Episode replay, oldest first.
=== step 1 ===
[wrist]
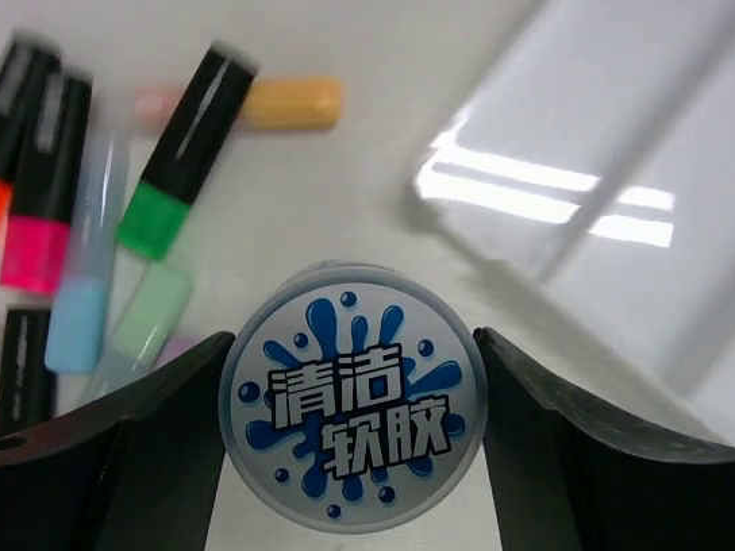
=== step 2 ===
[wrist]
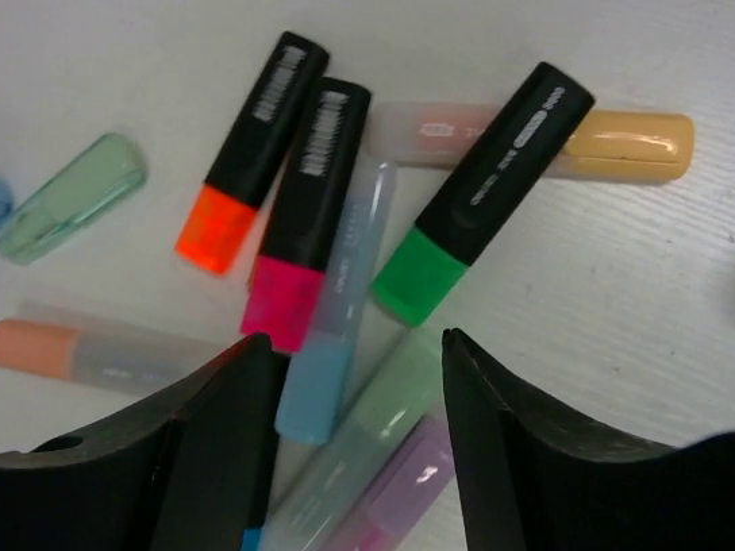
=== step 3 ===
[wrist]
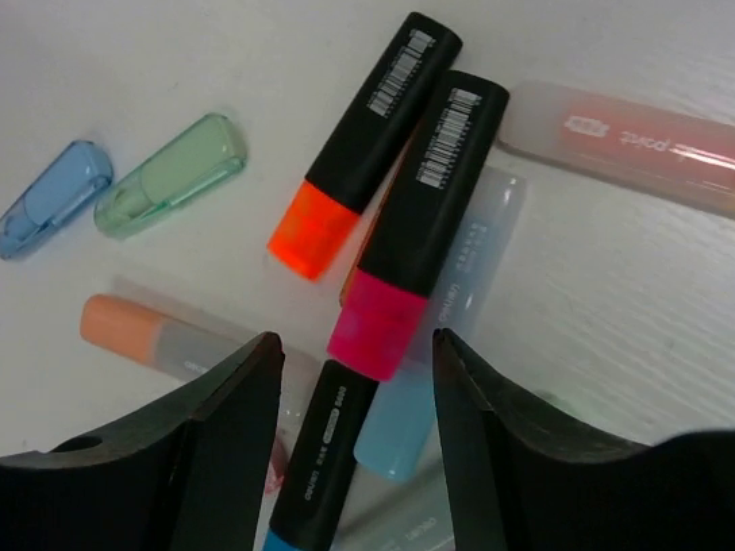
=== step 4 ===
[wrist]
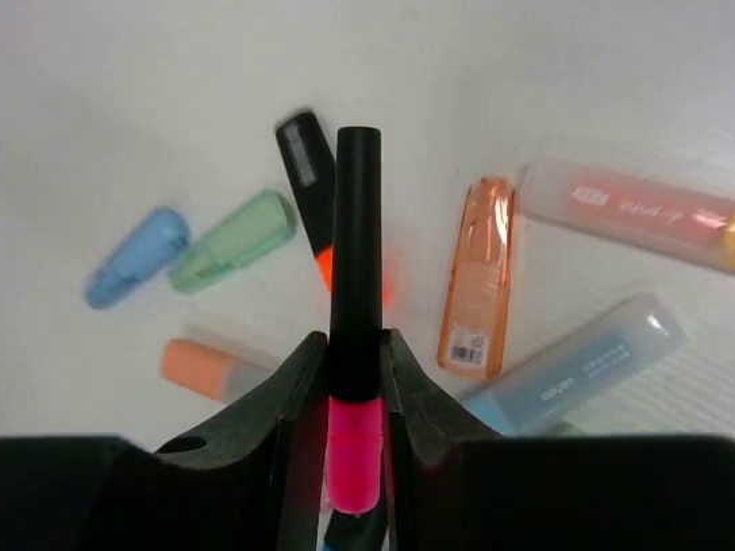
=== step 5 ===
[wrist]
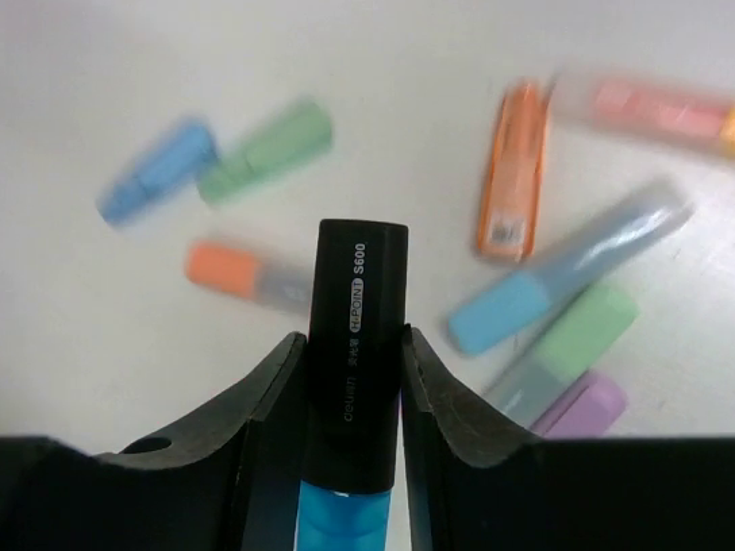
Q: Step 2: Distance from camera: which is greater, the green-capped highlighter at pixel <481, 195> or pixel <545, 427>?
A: green-capped highlighter at pixel <481, 195>
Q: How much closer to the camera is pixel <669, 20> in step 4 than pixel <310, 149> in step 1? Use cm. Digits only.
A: 6.3
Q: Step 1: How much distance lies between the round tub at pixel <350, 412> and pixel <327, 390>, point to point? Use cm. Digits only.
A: 0.7
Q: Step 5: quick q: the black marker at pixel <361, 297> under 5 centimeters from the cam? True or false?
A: False
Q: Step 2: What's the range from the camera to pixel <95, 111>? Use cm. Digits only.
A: 25.2
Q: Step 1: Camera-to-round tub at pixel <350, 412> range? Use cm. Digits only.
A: 11.8
